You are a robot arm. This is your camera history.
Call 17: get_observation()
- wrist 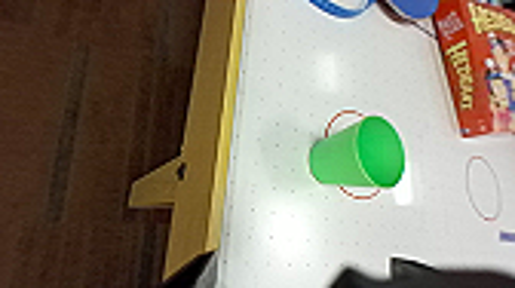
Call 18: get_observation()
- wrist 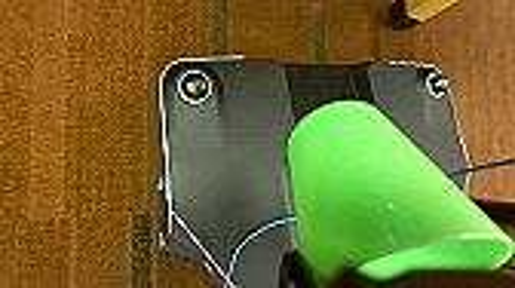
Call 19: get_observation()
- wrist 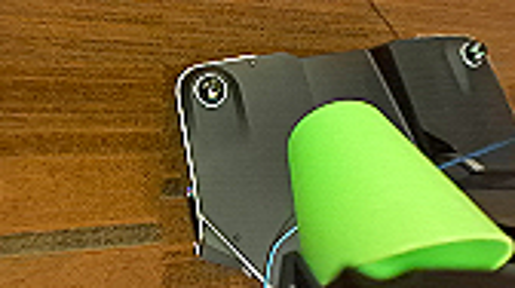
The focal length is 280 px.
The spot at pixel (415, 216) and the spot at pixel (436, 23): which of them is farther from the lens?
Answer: the spot at pixel (436, 23)
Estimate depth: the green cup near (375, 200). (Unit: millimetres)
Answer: about 108 millimetres
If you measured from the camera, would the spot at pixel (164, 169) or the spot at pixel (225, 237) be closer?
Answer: the spot at pixel (225, 237)
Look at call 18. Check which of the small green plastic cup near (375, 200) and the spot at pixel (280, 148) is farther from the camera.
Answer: the spot at pixel (280, 148)
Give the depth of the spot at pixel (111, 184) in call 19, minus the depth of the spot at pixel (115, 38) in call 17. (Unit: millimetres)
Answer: -339 millimetres
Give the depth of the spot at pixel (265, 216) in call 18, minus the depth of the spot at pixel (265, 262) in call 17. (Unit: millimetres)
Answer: 144 millimetres
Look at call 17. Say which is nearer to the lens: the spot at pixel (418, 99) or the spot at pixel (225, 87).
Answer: the spot at pixel (225, 87)
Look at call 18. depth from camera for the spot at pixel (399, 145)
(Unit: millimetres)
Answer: about 134 millimetres
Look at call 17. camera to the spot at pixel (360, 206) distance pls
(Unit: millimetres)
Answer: about 382 millimetres
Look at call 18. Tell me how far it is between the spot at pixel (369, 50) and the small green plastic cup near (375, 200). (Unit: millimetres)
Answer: about 963 millimetres
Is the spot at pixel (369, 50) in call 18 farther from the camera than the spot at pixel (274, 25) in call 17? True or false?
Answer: true
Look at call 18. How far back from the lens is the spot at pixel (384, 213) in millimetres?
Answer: about 104 millimetres
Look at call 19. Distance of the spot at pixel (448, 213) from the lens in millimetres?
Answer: about 97 millimetres
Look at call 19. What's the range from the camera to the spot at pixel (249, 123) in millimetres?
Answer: about 454 millimetres
